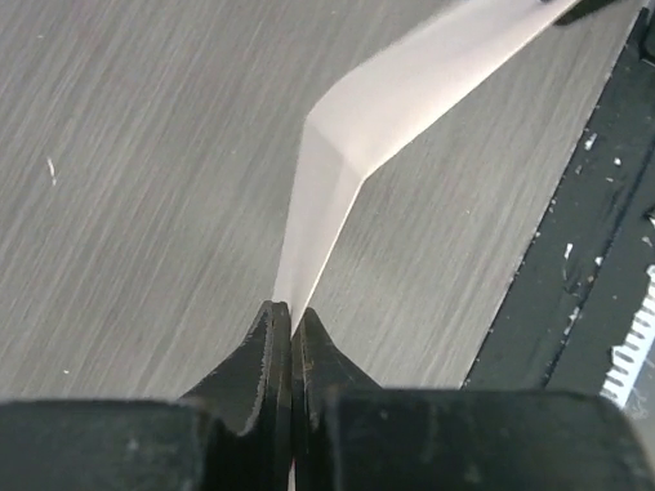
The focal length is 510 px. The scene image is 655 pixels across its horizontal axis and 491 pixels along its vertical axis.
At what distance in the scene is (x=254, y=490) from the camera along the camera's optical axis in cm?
5.3

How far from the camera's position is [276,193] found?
409 millimetres

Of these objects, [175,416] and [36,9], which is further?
[36,9]

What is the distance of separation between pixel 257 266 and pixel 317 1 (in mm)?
227

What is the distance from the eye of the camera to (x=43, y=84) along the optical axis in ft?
1.30

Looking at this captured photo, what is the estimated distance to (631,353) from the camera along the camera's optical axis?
0.43 metres

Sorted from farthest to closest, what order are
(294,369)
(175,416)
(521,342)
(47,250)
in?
(521,342)
(47,250)
(294,369)
(175,416)

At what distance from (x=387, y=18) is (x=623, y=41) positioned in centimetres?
20.6

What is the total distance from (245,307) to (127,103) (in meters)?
0.19

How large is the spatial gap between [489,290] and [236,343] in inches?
8.26

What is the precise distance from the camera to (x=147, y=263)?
396 mm

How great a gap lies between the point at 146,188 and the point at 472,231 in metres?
0.27

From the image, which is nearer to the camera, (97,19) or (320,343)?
(320,343)

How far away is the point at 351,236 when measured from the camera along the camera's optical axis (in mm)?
413

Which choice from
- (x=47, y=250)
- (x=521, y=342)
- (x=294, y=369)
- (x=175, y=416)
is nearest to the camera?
(x=175, y=416)

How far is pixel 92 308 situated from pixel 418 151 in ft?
0.96

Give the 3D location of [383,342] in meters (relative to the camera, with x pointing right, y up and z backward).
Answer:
(0.045, -0.078, -0.410)

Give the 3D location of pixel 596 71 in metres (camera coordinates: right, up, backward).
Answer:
(0.229, 0.149, -0.443)

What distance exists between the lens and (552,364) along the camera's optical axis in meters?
0.42

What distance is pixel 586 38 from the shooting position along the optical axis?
444 millimetres

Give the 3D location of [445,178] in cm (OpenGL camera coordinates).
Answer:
(9.7, 5.5, -42.4)

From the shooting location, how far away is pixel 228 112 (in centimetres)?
41.0

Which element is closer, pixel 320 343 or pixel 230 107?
pixel 320 343
